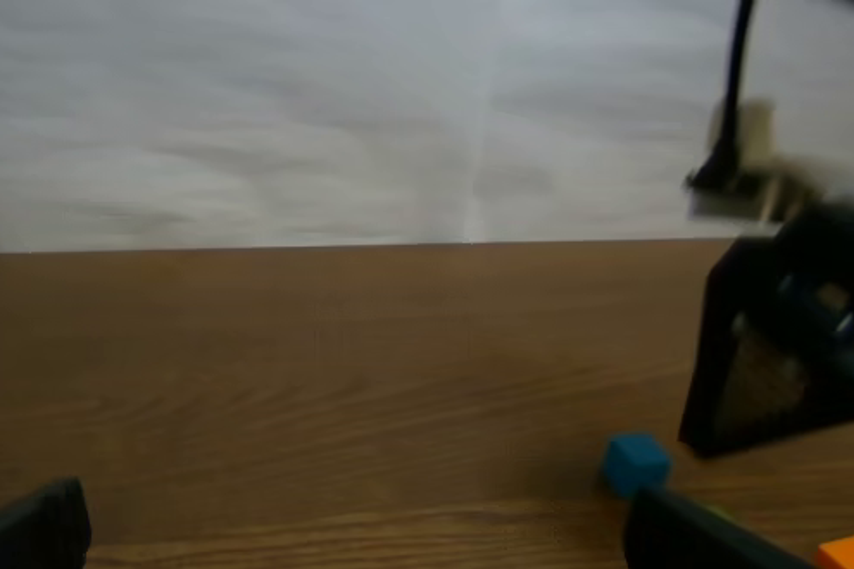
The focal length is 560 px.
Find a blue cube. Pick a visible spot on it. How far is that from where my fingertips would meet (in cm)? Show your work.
Where the fingertips would meet: at (351, 518), depth: about 9.6 cm
Blue cube: at (635, 466), depth: about 33.1 cm
Forward = object depth - fingertip depth = 33.1 - 9.6 = 23.5 cm
Right of the fingertips: about 17.0 cm
Down from the fingertips: about 5.6 cm
Total distance = sqrt(forward^2 + right^2 + down^2) = sqrt(23.5^2 + 17.0^2 + 5.6^2) = 29.5 cm
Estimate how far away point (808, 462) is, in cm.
37.1
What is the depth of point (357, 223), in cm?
64.6
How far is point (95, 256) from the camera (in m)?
0.60
